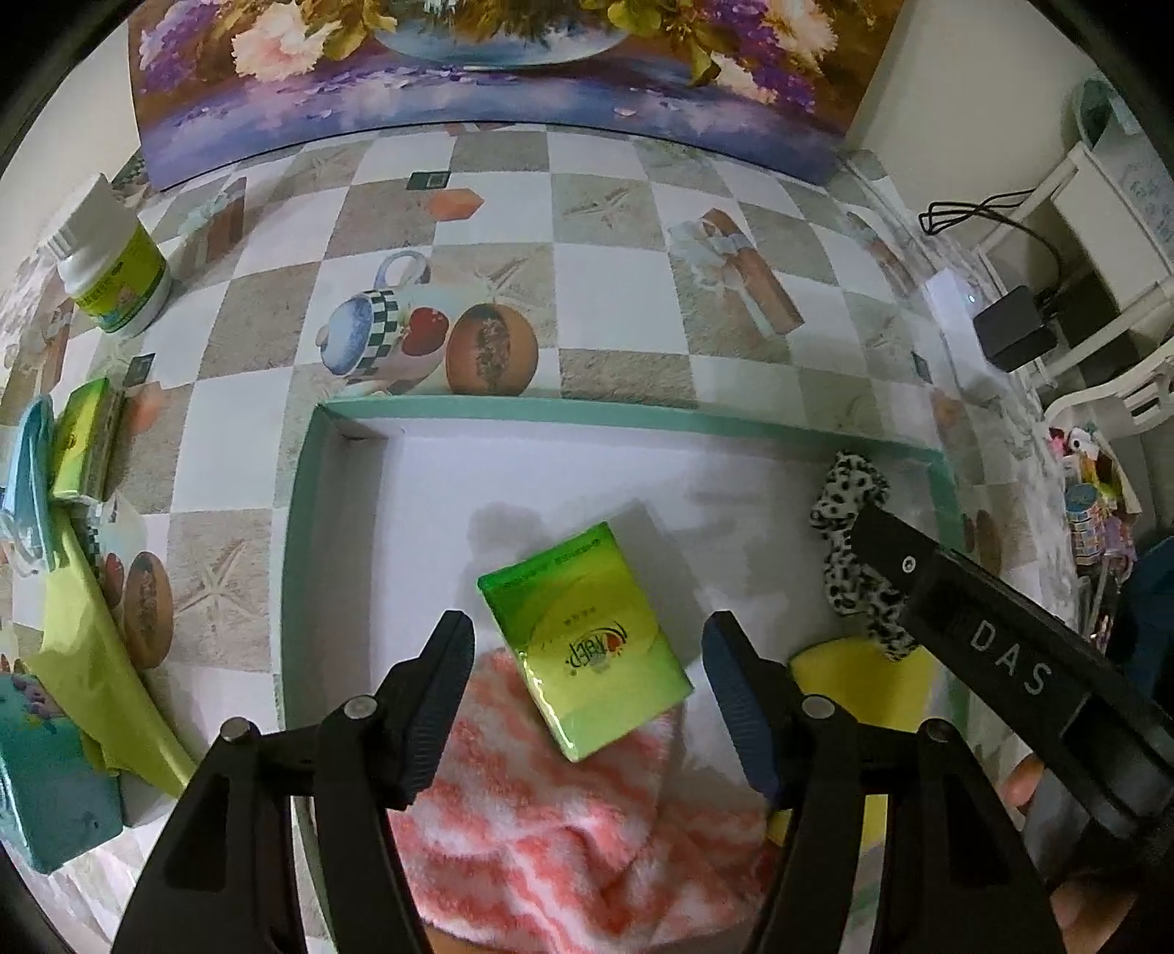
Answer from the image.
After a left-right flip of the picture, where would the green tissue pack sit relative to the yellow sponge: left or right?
right

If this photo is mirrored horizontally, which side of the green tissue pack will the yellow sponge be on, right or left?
left

